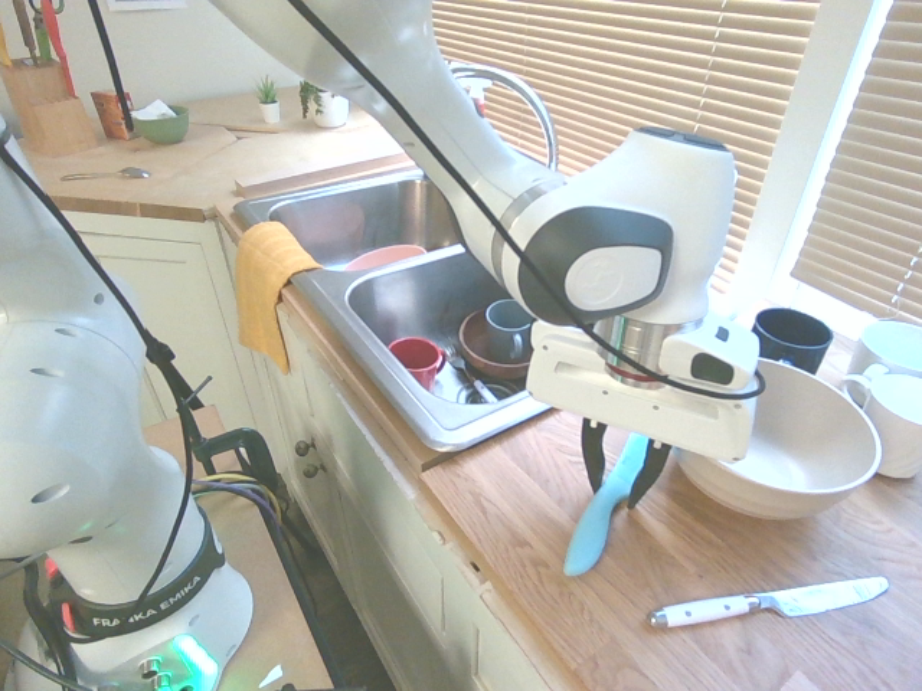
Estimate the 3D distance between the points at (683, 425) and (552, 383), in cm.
11.8
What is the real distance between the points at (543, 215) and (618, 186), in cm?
5.4
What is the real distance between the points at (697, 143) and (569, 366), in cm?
21.6
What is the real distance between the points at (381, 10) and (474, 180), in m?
0.185
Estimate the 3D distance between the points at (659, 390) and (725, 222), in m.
0.149
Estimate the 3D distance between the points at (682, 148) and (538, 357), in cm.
22.0
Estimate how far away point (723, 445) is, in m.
0.463
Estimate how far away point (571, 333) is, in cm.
50.7
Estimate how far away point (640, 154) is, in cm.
37.4
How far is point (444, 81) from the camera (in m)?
0.392
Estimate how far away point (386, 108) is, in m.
0.380
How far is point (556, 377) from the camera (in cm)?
52.2
